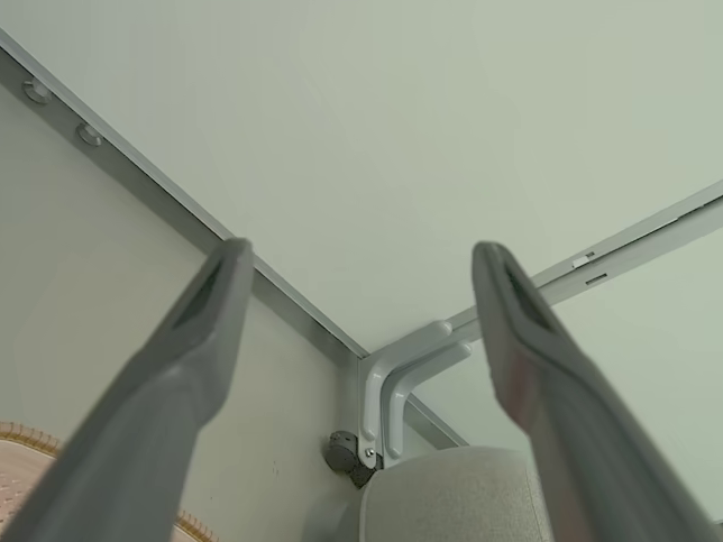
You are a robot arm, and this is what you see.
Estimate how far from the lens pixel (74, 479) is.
about 6.2 cm
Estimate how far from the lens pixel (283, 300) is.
about 99.3 cm
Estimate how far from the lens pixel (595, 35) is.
about 63.6 cm
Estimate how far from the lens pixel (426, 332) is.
about 95.5 cm
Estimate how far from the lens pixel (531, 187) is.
about 77.7 cm
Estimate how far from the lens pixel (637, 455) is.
about 6.7 cm
